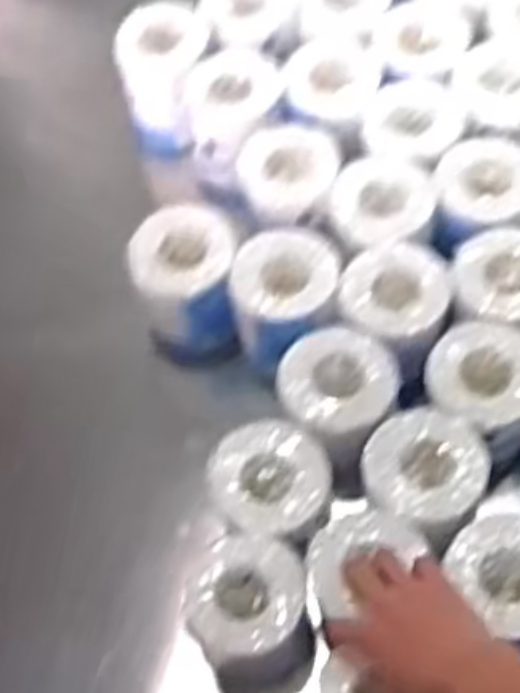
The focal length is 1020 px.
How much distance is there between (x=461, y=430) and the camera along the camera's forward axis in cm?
79.7

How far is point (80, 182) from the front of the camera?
1420 mm

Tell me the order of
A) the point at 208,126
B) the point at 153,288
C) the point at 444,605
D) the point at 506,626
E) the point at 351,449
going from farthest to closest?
1. the point at 208,126
2. the point at 153,288
3. the point at 351,449
4. the point at 506,626
5. the point at 444,605

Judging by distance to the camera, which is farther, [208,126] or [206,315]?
[208,126]

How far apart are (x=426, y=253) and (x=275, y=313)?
0.471 feet

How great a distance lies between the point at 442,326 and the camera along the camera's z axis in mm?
860

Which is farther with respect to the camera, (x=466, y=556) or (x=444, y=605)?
(x=466, y=556)

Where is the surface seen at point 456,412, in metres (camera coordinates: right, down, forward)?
(0.159, 0.054, 0.818)

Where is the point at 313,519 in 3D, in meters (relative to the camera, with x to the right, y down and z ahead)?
(0.042, 0.137, 0.796)

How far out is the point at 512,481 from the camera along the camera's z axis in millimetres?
935

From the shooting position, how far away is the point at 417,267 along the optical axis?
0.892 meters

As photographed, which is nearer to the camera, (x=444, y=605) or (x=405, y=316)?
(x=444, y=605)

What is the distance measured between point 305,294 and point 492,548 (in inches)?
10.79

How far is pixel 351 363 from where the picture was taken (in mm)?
838

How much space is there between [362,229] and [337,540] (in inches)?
11.69

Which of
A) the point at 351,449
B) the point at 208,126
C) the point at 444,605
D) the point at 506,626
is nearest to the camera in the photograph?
the point at 444,605

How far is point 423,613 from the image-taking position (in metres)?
0.645

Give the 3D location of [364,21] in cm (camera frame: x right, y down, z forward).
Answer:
(10.6, -32.3, 106.5)

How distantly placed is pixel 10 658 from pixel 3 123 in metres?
0.771

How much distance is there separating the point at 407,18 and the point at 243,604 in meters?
0.623

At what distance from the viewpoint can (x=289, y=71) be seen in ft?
3.403

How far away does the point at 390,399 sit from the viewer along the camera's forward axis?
2.714 ft

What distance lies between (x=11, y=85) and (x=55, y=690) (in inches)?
33.54
